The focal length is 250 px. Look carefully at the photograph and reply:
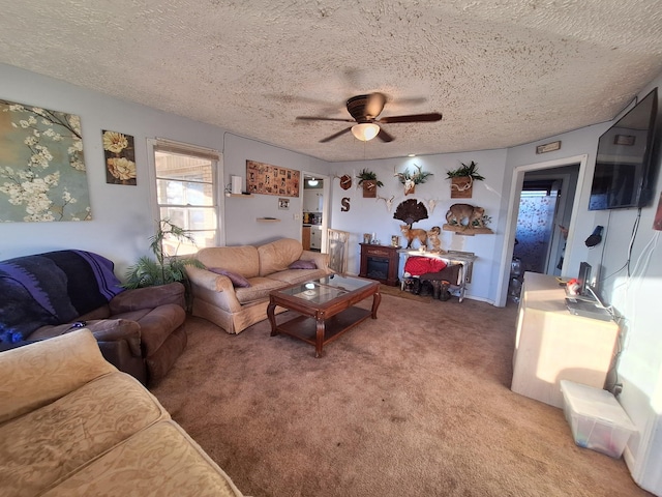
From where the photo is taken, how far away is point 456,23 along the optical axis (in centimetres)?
132

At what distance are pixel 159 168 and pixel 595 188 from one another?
449cm

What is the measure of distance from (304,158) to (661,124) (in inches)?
166

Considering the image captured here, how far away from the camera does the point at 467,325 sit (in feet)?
10.3

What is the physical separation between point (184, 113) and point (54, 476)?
314cm

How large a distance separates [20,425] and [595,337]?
3.09m

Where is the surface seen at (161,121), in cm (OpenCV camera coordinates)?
(-189, -141, 280)

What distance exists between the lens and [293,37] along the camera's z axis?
1487 mm

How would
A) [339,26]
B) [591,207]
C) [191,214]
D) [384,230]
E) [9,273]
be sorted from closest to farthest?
[339,26]
[9,273]
[591,207]
[191,214]
[384,230]

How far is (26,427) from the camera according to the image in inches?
37.0

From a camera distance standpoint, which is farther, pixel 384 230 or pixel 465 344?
pixel 384 230

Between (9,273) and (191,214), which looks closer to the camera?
(9,273)

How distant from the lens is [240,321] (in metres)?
2.72

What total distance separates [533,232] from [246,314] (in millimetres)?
6145

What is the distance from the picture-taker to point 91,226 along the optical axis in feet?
7.96

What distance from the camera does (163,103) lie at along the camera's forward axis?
101 inches

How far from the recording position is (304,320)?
288 centimetres

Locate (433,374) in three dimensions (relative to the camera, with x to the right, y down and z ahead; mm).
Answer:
(887, 1083, 2166)

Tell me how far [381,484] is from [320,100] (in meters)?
2.79

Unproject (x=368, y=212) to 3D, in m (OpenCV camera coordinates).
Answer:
(0.77, -0.73, 5.16)

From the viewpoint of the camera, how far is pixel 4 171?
1960 mm

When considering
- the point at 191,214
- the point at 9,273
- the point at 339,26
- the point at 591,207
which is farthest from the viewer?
the point at 191,214

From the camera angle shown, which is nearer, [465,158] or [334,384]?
[334,384]
